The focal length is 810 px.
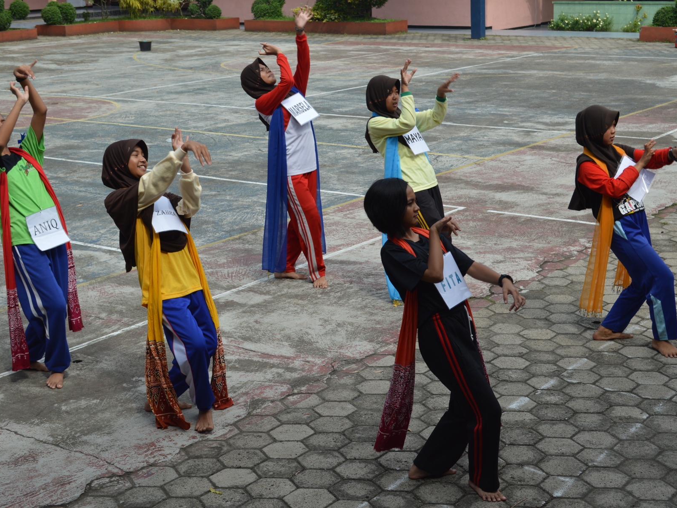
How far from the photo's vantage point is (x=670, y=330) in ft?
19.4

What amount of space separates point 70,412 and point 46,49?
1181 inches

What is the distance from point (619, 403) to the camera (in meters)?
5.30

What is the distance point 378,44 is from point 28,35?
16.7 m

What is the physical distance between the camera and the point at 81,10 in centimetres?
4535

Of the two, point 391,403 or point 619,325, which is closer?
point 391,403

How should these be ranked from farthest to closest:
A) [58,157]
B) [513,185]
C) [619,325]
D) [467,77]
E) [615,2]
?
[615,2], [467,77], [58,157], [513,185], [619,325]

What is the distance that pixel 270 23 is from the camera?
3691 centimetres

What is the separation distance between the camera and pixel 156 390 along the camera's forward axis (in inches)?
199

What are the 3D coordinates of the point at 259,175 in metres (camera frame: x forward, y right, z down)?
(12.42, -1.22, -1.21)

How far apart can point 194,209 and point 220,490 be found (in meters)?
1.71

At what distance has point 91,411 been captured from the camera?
216 inches

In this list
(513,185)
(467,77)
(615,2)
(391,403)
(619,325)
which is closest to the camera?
(391,403)

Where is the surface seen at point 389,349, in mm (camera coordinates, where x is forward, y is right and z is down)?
(6309, 398, 742)

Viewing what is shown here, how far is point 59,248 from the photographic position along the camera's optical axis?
234 inches

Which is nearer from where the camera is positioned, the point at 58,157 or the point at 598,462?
the point at 598,462

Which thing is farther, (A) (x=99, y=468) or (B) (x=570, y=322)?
(B) (x=570, y=322)

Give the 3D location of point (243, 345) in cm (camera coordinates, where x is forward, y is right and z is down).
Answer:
(650, -76, 74)

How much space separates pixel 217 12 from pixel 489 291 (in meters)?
34.4

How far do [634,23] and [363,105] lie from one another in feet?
60.2

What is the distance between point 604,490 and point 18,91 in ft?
15.4

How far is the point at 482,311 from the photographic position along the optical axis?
23.1ft

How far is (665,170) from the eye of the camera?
1175 cm
